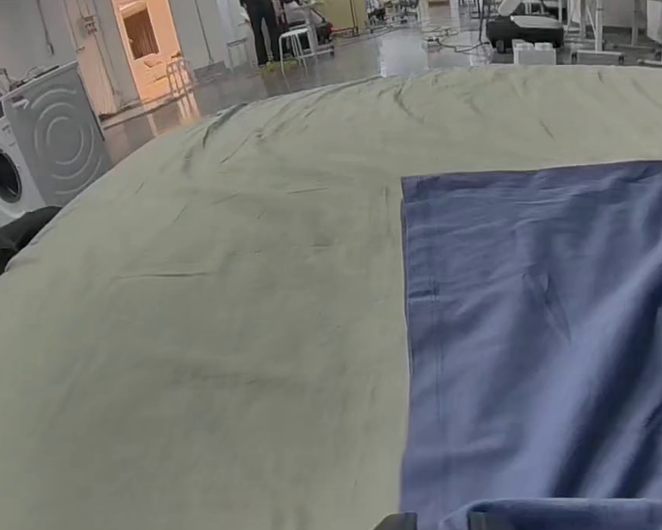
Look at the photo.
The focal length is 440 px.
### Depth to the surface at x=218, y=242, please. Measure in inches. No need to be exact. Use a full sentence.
Looking through the camera, the surface at x=218, y=242 is about 17 inches away.

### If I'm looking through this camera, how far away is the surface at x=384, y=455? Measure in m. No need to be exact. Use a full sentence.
Along the camera's viewing axis, the surface at x=384, y=455 is 0.20 meters out.

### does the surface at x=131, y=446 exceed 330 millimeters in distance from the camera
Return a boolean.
False

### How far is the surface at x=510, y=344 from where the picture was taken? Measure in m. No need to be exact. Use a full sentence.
Measured from the camera, the surface at x=510, y=344 is 0.23 meters away.

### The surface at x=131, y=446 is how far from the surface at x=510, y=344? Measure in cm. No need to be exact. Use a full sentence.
The straight-line distance between the surface at x=510, y=344 and the surface at x=131, y=446 is 24 centimeters.

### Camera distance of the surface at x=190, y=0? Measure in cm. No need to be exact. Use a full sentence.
In camera coordinates, the surface at x=190, y=0 has a depth of 605 centimeters.

